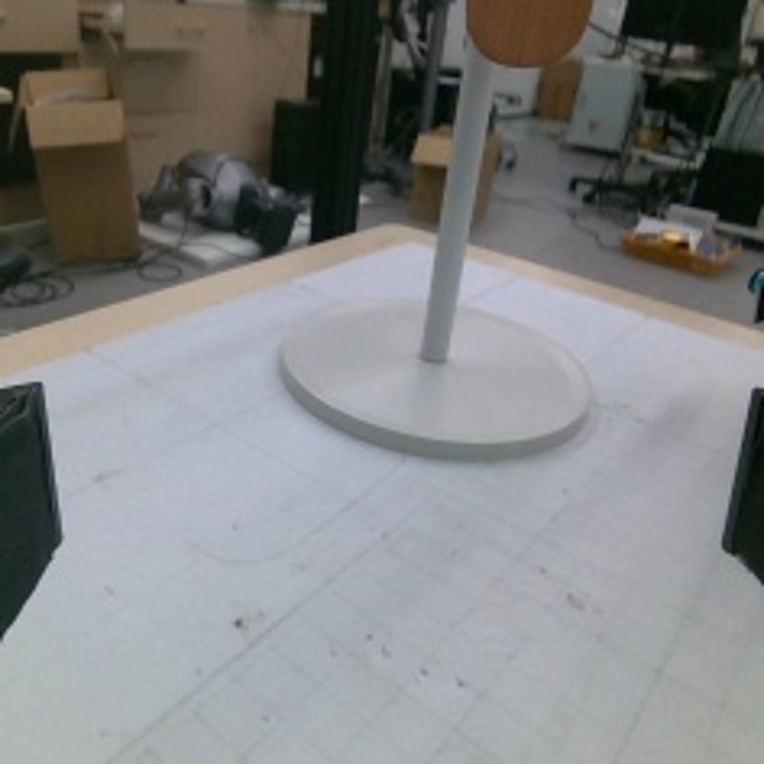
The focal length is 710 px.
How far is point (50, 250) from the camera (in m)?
2.445
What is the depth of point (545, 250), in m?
2.814
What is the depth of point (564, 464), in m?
0.403
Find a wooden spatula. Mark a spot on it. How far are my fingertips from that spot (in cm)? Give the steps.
Where the fingertips would meet: at (380, 421), depth ≈ 11.4 cm
Wooden spatula: at (526, 21), depth ≈ 36.3 cm
Ahead = object depth - fingertip depth = 36.3 - 11.4 = 24.9 cm
Right of the fingertips ≈ 9.7 cm
Down from the fingertips ≈ -19.2 cm
Total distance = sqrt(ahead^2 + right^2 + down^2) = sqrt(24.9^2 + 9.7^2 + (-19.2)^2) = 32.9 cm
